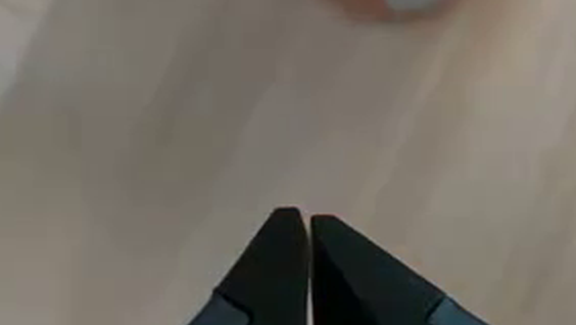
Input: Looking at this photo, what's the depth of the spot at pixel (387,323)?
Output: Approx. 6.9 centimeters.
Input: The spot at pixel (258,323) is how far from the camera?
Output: Approx. 6.8 centimeters.
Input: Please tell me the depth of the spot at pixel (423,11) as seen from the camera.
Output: Approx. 18.0 centimeters.
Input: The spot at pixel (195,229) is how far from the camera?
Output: Approx. 19.7 centimeters.
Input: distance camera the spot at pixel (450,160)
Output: Approx. 17.5 centimeters.
